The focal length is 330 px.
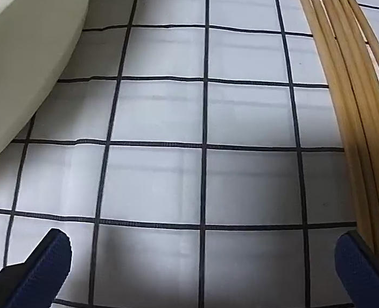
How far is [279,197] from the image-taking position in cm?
14.8

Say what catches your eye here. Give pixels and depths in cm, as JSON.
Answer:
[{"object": "checked cloth", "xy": [204, 114], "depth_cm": 16.5}, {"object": "cream oval holder", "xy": [31, 60], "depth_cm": 12.5}]

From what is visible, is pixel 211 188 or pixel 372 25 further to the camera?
pixel 372 25

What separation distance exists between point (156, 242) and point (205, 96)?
7.7cm

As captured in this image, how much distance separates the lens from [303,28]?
0.188 metres

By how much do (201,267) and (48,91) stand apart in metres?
0.114

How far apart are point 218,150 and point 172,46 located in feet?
0.224

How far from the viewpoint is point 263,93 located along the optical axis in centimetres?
17.0

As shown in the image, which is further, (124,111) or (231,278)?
(124,111)

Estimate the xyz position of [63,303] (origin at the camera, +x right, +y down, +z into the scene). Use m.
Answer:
(-0.056, 0.066, 0.128)

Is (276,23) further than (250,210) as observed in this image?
Yes

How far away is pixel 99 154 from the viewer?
156 millimetres

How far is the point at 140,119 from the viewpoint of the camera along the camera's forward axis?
0.536 ft

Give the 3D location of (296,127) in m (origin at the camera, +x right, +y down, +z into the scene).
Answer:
(0.054, -0.013, 0.162)

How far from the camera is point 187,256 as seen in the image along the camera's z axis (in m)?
0.138

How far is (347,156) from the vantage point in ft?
0.505

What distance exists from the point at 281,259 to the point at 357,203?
47mm

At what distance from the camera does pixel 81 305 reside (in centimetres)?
12.8
